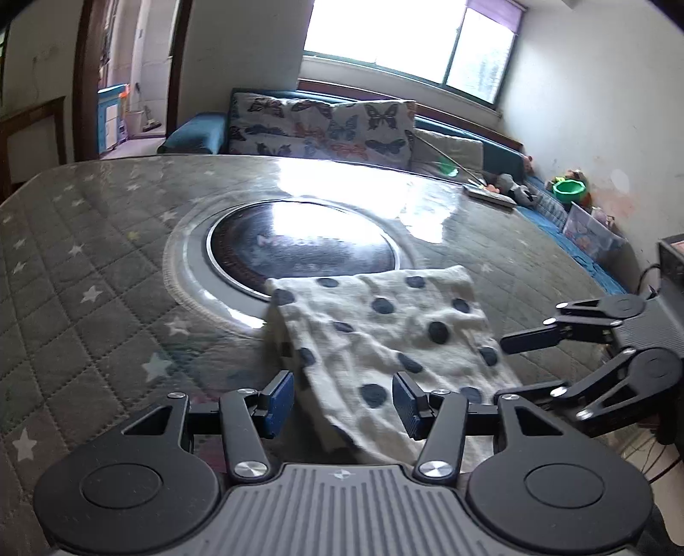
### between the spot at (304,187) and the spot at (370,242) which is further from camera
the spot at (304,187)

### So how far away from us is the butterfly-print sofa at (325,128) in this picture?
168.1 centimetres

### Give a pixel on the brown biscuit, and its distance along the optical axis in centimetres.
I don't see the brown biscuit anywhere in the frame.

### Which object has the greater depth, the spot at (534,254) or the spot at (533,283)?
the spot at (534,254)

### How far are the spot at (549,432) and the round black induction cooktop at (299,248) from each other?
33.1 centimetres

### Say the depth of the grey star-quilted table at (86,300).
22.5 centimetres

